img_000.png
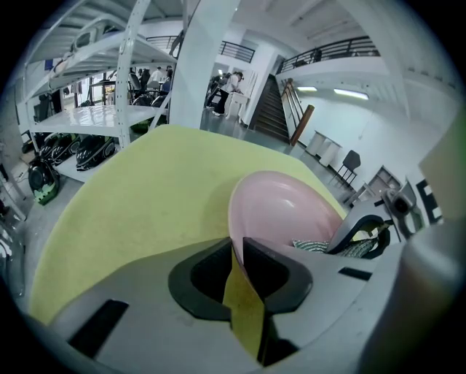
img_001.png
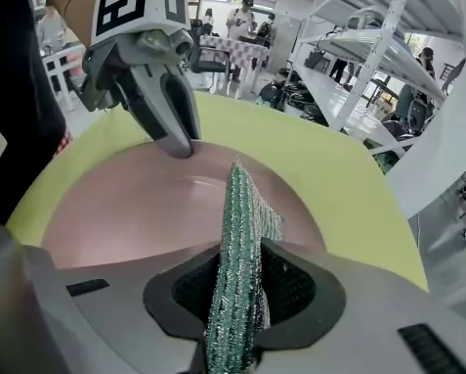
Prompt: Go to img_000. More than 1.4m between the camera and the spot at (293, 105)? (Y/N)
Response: Y

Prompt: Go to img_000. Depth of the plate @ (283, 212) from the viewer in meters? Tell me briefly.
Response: That's 0.18m.

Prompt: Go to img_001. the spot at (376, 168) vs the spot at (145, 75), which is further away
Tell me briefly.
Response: The spot at (376, 168) lies farther out.

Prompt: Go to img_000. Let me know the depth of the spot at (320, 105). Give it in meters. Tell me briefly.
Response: Estimated at 2.85m.

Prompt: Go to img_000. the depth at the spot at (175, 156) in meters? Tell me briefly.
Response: It's roughly 0.22m from the lens.

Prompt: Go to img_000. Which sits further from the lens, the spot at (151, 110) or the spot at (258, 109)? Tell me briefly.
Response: The spot at (258, 109) is further away.

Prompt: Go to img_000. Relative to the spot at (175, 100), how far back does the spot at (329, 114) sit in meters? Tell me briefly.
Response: That's about 1.98m.

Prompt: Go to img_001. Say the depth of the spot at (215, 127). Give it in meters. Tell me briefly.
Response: The camera is 0.26m from the spot at (215, 127).

